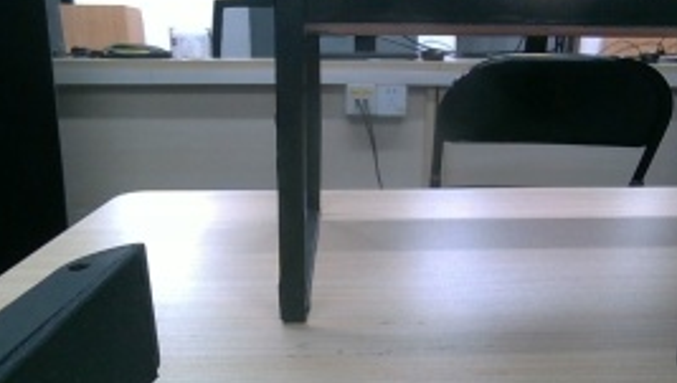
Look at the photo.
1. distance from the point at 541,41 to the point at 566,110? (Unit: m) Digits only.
1.06
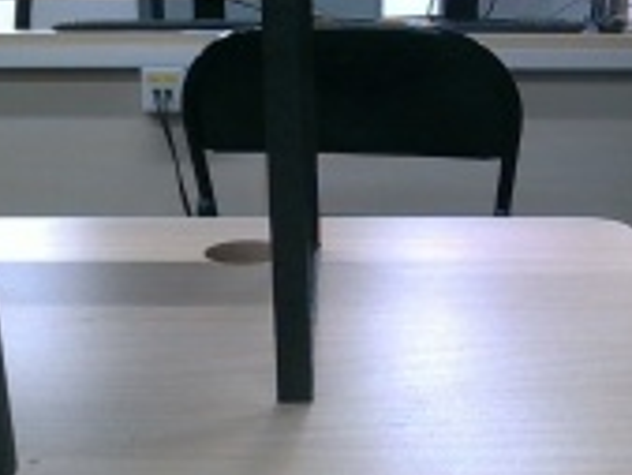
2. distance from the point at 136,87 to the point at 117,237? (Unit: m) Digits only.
1.01
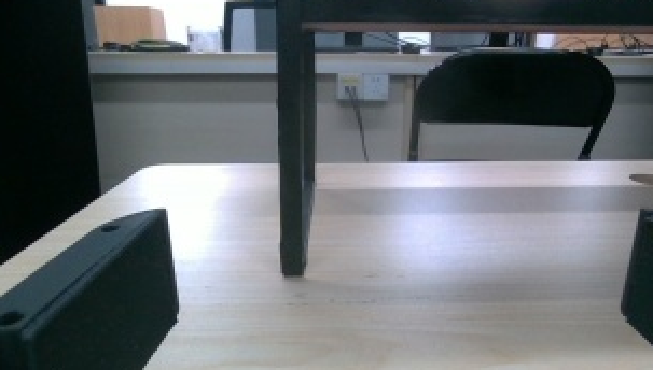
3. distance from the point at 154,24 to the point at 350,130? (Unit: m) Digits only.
2.61
